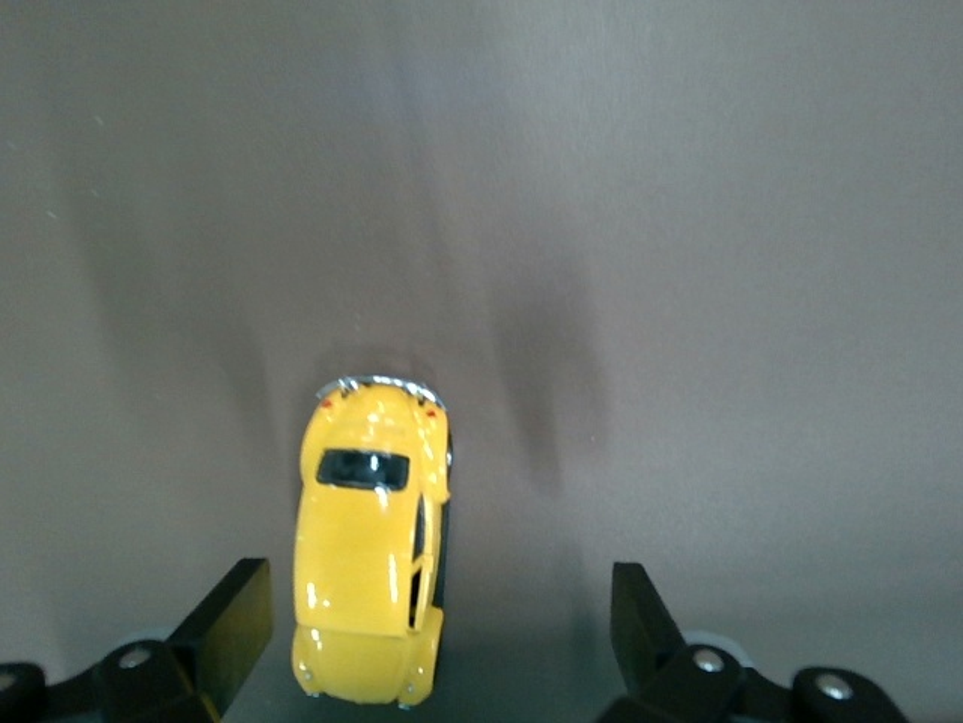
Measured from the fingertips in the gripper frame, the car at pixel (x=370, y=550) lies 2.1 cm to the left, 0.7 cm up and 0.1 cm forward.
